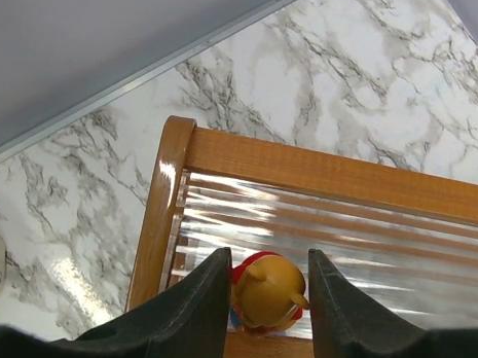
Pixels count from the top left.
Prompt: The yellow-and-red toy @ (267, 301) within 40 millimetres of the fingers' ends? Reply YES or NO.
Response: YES

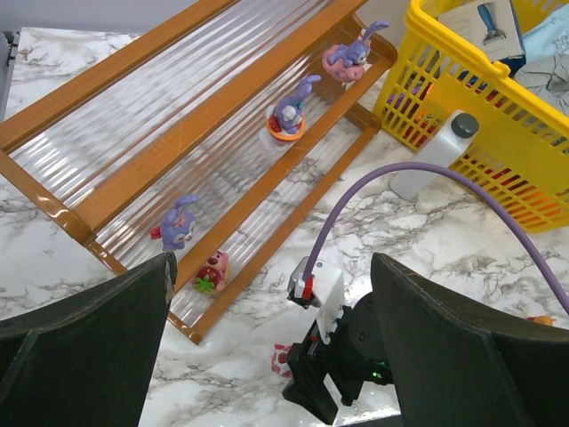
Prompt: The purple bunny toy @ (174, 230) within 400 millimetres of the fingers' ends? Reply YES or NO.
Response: YES

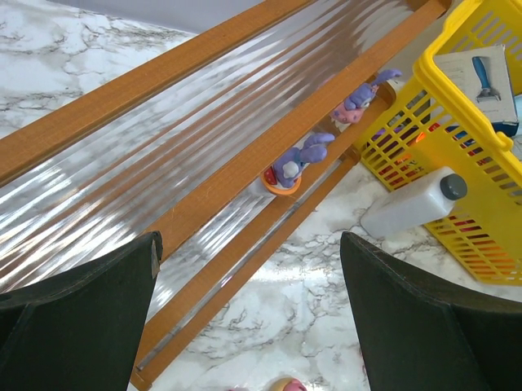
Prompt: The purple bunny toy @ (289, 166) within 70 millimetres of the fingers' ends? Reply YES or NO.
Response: NO

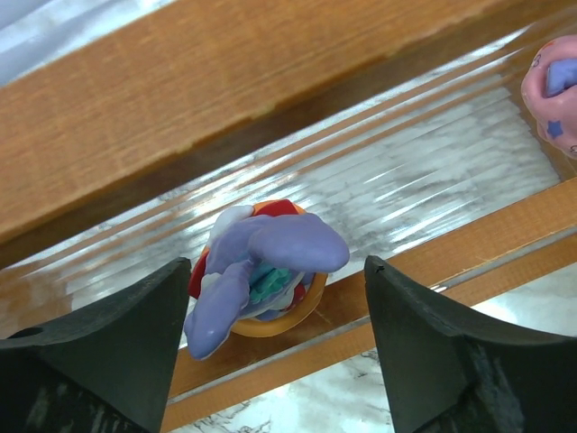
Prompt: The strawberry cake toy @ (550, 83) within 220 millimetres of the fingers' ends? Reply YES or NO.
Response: YES

